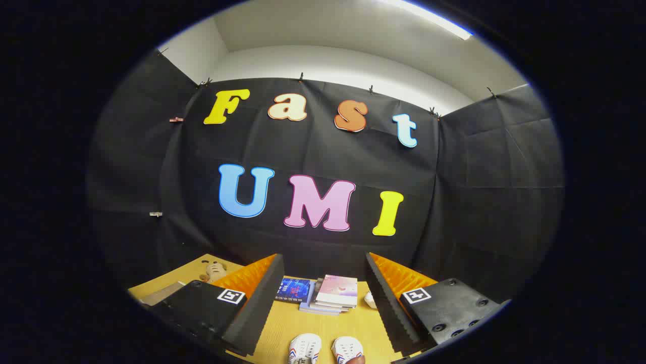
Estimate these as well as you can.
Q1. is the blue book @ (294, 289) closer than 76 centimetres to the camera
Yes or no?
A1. yes

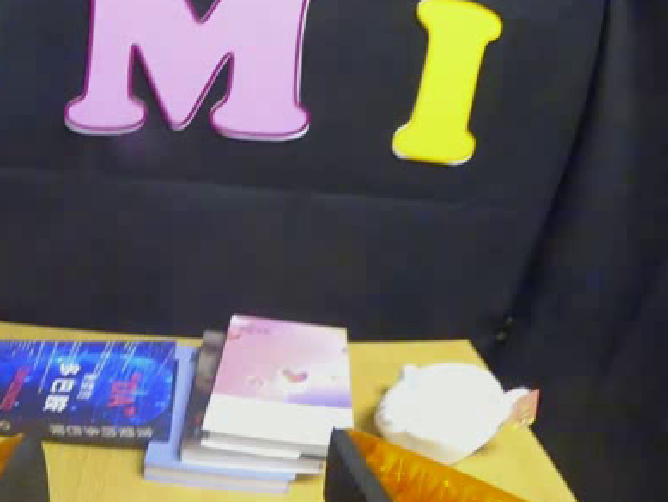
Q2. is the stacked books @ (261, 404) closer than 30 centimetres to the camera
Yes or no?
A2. no

